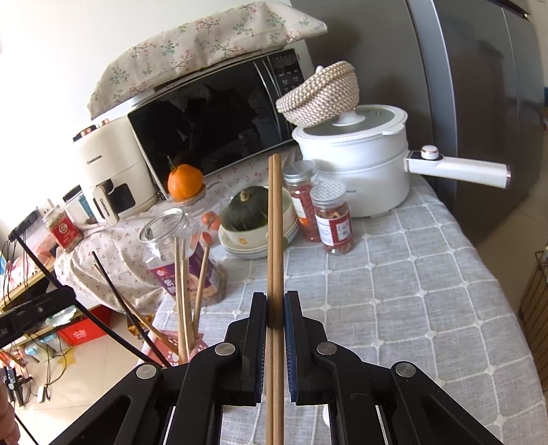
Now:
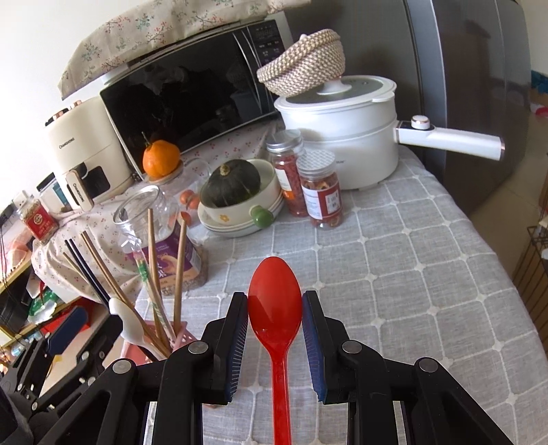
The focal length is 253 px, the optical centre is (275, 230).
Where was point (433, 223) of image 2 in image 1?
[438, 251]
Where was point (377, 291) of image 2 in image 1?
[379, 315]
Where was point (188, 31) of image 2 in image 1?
[211, 59]
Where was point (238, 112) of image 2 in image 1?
[259, 136]
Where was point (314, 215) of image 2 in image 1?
[326, 242]
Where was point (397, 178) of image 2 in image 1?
[407, 206]
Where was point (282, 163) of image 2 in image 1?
[297, 192]
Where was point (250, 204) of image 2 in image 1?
[267, 229]
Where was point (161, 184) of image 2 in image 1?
[185, 206]
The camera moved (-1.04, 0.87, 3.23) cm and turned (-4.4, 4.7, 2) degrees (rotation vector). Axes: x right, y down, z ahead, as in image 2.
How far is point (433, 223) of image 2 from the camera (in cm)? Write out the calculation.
Match in image 1: (438, 251)
Lens distortion: too large to triangulate
Depth by eye ≈ 35.0 cm
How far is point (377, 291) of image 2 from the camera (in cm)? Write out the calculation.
Match in image 1: (379, 315)
Lens distortion: too large to triangulate
Depth by eye ≈ 30.5 cm
